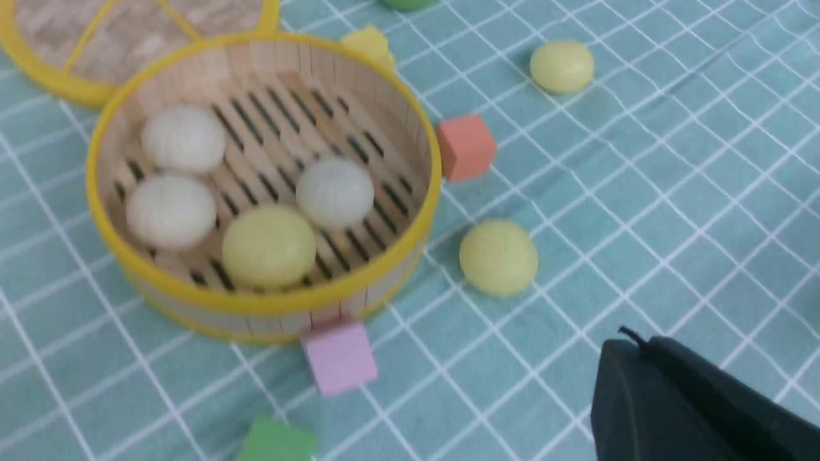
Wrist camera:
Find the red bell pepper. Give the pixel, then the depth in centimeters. I don't see a red bell pepper.
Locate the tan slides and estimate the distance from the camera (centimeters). I can't see the tan slides here.
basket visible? Yes
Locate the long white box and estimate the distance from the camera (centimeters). I'd need a view that shows the long white box, and this one doesn't.
